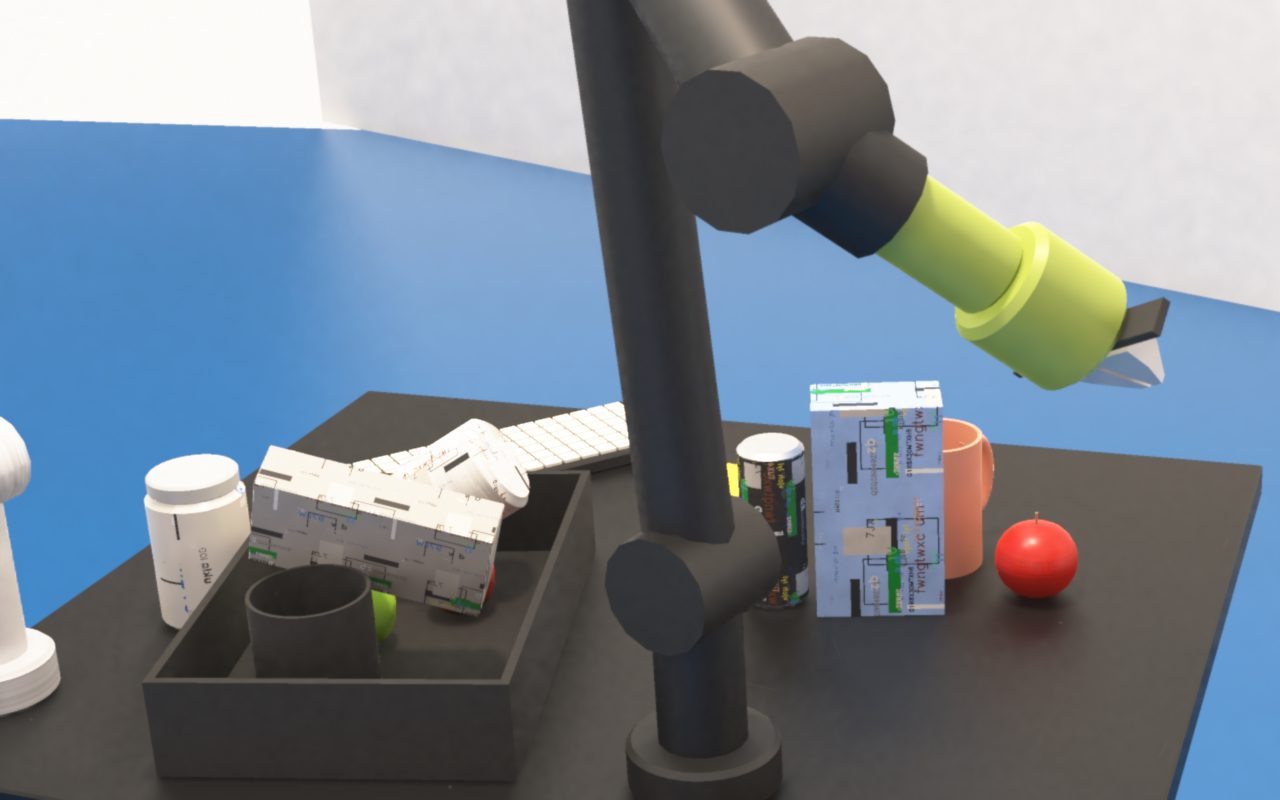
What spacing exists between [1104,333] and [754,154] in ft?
0.705

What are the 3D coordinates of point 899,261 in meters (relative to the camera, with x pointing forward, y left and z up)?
(1.037, -0.131, 0.070)

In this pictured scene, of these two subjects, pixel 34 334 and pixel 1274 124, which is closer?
pixel 1274 124

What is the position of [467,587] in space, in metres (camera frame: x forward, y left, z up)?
(1.532, 0.129, -0.140)

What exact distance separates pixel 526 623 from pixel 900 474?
31.6 cm

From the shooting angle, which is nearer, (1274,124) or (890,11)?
(1274,124)

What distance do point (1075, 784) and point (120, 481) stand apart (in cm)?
278.8

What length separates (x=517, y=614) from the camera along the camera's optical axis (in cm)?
165.9

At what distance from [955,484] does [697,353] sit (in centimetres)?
43.8

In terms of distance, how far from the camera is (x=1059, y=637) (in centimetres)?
157.2

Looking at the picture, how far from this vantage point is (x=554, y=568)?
1574 millimetres

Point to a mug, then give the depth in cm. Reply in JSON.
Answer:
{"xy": [316, 636], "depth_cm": 146.3}

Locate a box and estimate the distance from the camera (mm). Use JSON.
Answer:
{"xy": [375, 529], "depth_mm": 1507}

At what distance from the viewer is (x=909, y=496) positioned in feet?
5.203

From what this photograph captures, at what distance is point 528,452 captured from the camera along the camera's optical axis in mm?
1958

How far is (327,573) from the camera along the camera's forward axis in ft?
5.056

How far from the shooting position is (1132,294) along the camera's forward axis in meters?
4.543

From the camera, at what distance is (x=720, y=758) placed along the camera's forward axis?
53.72 inches

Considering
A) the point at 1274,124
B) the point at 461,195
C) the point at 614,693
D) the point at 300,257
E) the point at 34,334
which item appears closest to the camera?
the point at 614,693
